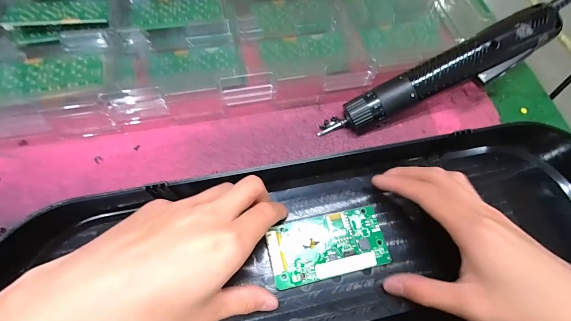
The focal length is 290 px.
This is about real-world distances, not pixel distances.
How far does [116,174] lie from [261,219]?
15.9 centimetres

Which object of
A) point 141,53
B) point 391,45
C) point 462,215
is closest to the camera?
point 462,215

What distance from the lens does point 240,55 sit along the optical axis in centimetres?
30.9

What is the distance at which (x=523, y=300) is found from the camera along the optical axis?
0.585 feet

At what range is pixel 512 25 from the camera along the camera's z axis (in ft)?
0.833

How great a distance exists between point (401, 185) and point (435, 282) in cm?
7.1

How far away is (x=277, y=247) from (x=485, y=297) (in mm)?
142

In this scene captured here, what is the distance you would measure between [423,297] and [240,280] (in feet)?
0.442

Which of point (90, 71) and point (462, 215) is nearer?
point (462, 215)

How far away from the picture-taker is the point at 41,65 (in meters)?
0.275

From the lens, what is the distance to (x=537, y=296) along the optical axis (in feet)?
0.580

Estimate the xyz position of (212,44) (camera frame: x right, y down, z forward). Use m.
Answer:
(-0.078, -0.124, 0.313)

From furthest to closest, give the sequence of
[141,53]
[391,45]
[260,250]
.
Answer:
[391,45]
[141,53]
[260,250]

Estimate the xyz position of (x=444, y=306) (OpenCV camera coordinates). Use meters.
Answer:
(0.108, 0.100, 0.199)

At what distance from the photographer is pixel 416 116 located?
12.08 inches

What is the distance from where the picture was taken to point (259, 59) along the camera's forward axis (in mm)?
313

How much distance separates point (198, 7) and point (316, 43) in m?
0.136

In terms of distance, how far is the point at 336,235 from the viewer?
0.795 feet

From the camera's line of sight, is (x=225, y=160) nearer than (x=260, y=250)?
No

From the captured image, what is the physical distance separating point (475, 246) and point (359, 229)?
3.26 inches

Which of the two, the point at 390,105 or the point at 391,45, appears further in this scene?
the point at 391,45

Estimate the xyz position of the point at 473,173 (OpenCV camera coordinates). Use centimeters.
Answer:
(18.3, 1.3, 28.4)

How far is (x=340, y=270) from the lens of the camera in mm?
232
